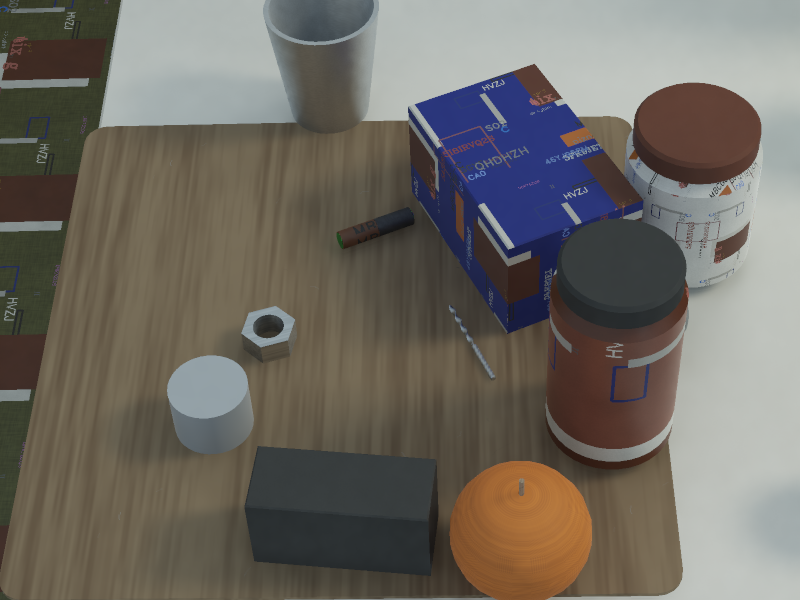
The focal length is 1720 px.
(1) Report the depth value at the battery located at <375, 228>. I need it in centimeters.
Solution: 96.3cm.
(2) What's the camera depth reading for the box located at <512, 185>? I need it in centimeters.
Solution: 89.8cm.
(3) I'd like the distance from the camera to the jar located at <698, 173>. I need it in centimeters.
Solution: 86.8cm.
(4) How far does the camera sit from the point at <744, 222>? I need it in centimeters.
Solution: 90.7cm.
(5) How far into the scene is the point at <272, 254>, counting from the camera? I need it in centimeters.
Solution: 96.5cm.
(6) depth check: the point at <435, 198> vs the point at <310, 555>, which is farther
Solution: The point at <435, 198>.
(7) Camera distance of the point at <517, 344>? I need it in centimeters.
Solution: 91.4cm.
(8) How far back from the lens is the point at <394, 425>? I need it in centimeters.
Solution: 88.1cm.
